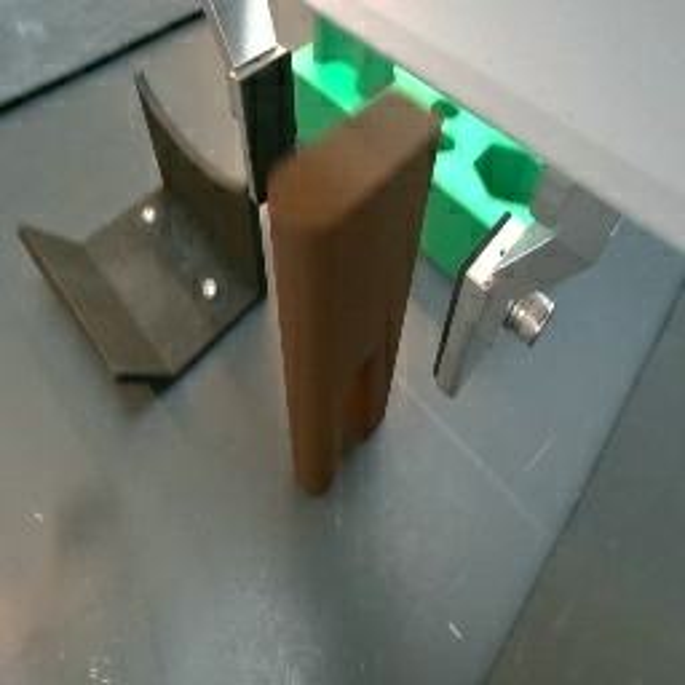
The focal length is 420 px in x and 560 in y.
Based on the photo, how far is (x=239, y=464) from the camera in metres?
0.239

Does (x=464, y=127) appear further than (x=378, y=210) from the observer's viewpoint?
Yes

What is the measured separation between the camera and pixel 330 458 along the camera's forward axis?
208 mm

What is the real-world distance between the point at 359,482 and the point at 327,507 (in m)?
0.021

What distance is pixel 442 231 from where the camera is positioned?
29.0 centimetres

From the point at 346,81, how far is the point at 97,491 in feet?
0.896

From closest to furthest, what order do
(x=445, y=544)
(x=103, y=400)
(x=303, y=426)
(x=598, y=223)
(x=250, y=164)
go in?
(x=598, y=223), (x=250, y=164), (x=303, y=426), (x=445, y=544), (x=103, y=400)

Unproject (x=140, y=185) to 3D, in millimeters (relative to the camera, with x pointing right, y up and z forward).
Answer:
(-159, 96, 339)

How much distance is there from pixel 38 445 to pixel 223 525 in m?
0.116

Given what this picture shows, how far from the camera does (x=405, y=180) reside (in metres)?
0.131

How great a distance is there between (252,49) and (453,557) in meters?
0.199

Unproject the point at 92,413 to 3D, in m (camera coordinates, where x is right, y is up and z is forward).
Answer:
(-0.146, -0.032, 0.249)

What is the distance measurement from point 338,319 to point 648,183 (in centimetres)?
9.1

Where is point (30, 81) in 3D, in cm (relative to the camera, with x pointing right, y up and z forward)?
(-28.0, 18.0, 38.1)

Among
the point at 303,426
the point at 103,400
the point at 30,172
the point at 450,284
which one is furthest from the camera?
the point at 30,172

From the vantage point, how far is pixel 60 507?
22.4cm

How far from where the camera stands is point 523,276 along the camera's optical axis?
0.334ft

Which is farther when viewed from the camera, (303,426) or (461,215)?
(461,215)

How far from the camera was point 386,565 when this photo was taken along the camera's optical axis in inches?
8.54

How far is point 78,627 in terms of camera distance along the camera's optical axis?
7.87 inches

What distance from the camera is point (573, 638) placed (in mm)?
180
